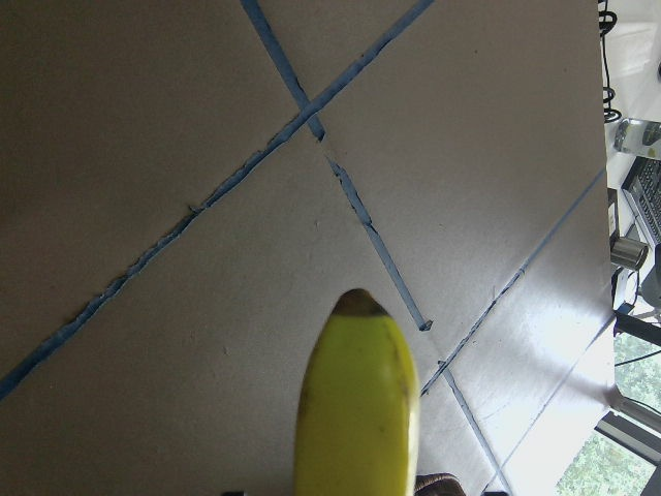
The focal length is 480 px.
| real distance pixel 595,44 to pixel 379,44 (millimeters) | 366 |
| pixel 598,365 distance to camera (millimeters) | 1059 |
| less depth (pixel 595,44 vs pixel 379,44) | pixel 379,44 |
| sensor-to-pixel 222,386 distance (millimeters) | 391 |
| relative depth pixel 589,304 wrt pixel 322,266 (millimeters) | 470 |
